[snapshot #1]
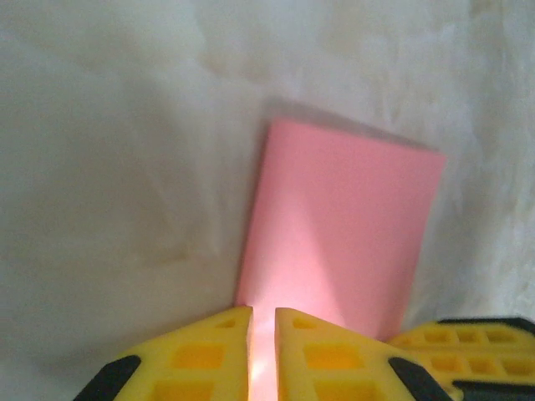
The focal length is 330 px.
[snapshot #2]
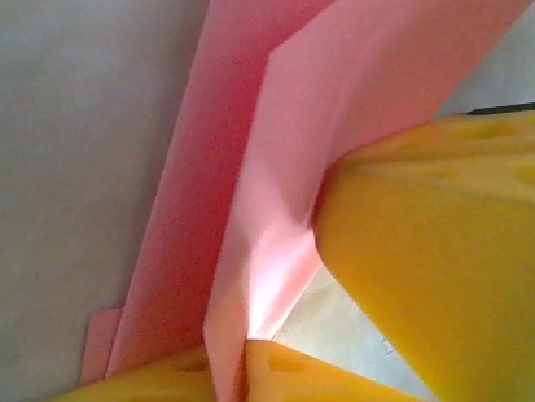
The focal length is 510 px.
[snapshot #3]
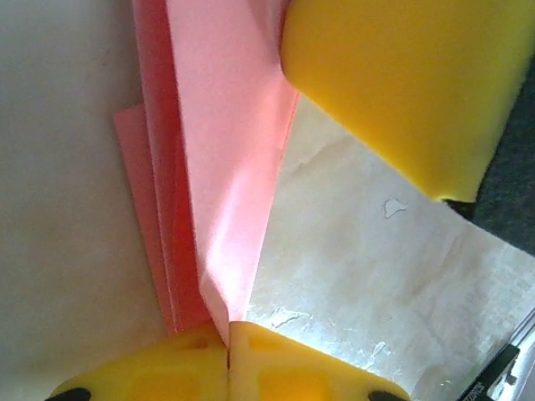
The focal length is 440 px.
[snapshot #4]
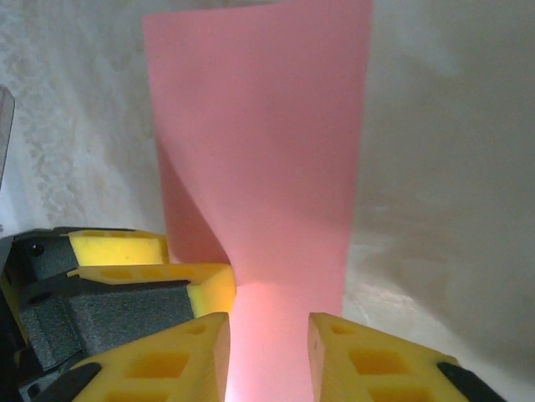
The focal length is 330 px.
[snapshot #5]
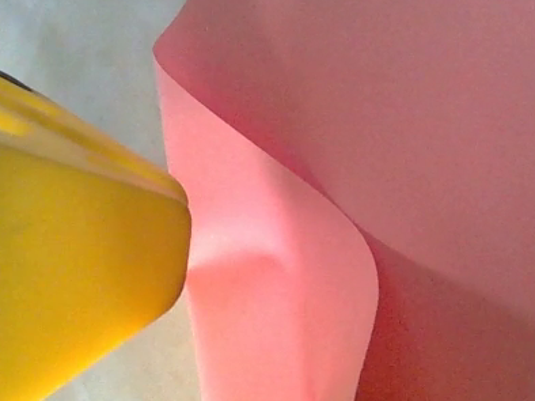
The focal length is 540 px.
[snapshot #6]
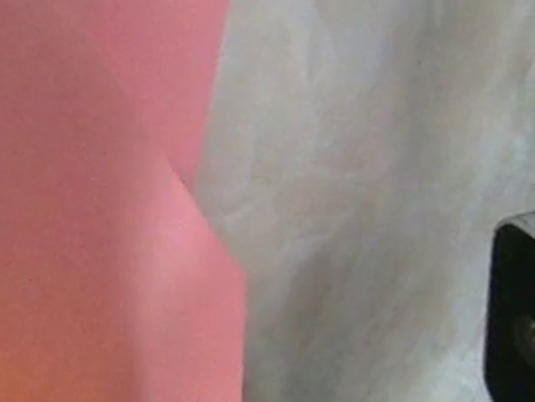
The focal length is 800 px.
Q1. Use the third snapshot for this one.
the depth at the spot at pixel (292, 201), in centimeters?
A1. 10.7

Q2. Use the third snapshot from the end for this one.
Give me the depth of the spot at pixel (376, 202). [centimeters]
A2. 9.7

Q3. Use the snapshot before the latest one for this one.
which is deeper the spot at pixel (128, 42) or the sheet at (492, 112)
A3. spot at pixel (128, 42)

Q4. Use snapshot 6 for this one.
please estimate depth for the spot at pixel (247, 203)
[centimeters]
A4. 12.9

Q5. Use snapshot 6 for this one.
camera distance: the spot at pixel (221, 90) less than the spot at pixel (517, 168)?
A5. Yes

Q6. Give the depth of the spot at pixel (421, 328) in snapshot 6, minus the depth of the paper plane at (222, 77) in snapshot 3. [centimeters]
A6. 17.1

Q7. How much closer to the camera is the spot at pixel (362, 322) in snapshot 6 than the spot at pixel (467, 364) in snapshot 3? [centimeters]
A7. 14.4

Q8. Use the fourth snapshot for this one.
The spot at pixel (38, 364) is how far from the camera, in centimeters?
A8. 9.8

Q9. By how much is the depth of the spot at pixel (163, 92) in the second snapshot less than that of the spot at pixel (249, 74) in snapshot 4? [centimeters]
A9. 5.2

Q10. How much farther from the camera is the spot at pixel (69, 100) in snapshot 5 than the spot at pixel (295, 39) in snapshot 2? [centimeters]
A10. 7.3

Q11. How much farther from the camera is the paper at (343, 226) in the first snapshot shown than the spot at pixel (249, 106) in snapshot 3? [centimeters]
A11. 3.0

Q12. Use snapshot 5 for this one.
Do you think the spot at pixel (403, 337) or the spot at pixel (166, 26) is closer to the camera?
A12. spot at pixel (403, 337)

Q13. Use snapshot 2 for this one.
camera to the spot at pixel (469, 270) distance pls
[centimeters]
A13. 6.4

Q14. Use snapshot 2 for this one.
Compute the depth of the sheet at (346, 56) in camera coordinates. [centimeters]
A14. 7.8

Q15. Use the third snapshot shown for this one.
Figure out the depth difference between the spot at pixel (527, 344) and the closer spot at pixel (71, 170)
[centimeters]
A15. 45.7

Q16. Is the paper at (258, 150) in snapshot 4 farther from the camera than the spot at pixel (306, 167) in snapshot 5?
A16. Yes

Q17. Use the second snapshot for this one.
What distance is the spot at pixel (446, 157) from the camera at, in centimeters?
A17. 7.7

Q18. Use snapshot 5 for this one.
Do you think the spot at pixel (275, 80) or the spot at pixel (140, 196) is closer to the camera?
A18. spot at pixel (140, 196)

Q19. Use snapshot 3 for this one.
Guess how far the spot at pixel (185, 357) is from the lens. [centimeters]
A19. 7.4

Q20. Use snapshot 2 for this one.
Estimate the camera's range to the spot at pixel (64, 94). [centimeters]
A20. 5.8

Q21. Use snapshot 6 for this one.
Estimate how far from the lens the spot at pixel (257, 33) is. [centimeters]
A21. 11.4

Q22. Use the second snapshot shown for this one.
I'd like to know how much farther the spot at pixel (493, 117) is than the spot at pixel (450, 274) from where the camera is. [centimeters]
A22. 3.2

